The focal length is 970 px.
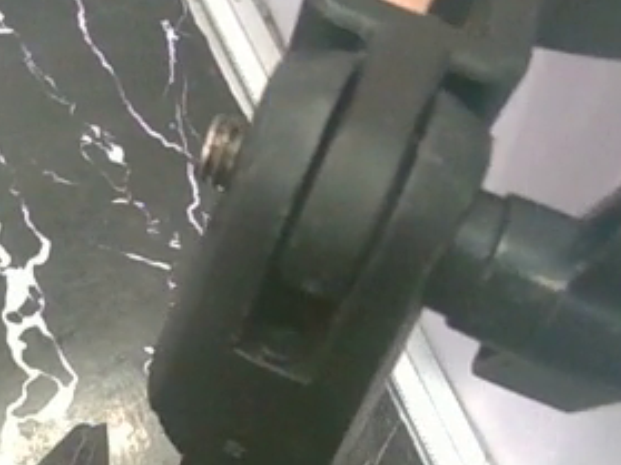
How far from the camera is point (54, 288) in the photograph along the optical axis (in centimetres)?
34.9

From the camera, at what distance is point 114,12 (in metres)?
0.390

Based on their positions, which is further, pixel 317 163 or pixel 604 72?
pixel 604 72

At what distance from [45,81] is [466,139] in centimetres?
29.6

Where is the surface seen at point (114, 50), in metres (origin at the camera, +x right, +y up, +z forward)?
(-0.078, 0.072, 0.384)

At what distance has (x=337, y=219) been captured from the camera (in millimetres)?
105

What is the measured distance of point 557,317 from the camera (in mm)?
114

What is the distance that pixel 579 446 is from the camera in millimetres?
308

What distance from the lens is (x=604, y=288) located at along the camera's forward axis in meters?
0.112

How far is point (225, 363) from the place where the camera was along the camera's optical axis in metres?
0.113

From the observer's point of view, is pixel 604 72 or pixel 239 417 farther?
pixel 604 72

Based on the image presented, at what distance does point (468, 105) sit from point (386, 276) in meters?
0.022

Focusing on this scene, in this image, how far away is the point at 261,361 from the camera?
11.2cm

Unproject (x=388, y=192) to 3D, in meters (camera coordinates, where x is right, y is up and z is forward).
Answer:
(0.008, 0.004, 0.105)

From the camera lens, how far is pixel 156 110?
379 mm

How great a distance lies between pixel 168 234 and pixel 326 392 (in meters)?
0.257

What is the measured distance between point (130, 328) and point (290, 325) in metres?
0.248

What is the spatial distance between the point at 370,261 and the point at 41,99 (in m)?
0.293

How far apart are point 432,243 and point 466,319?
1.3 cm

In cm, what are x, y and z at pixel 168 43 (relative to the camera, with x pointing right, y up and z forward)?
(-5.8, 7.5, 39.0)
